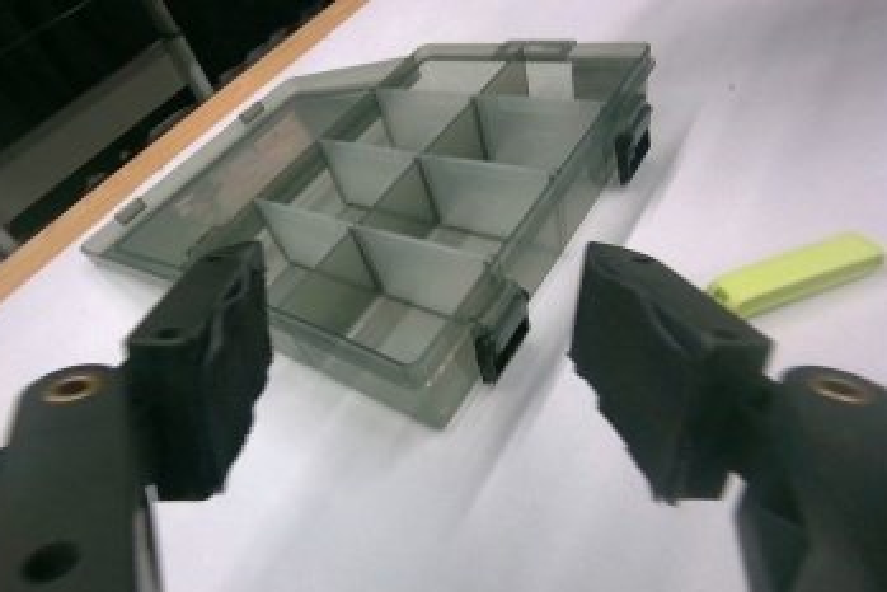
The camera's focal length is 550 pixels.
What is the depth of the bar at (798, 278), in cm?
18.0
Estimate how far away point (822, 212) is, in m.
0.209
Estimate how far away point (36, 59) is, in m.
1.630
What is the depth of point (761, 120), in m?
0.254
